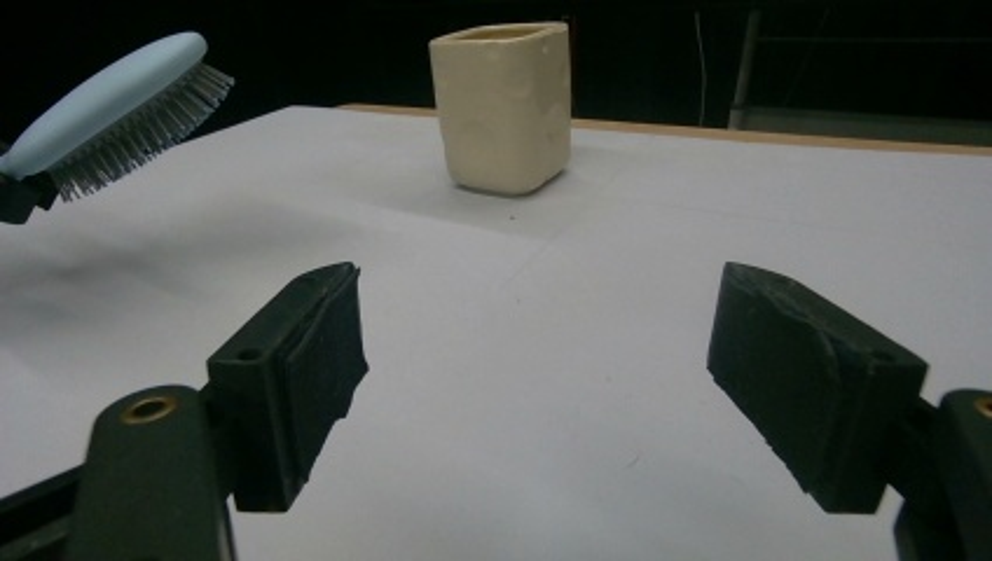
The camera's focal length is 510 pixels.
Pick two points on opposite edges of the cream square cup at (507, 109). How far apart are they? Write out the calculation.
Actual size ≈ 9.4 cm
Edges: (439, 115), (569, 105)
Apparent size = √((569 - 439)² + (115 - 105)²) = 130 px
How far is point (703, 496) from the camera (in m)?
0.163
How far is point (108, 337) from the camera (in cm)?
26.8
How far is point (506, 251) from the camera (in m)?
0.309
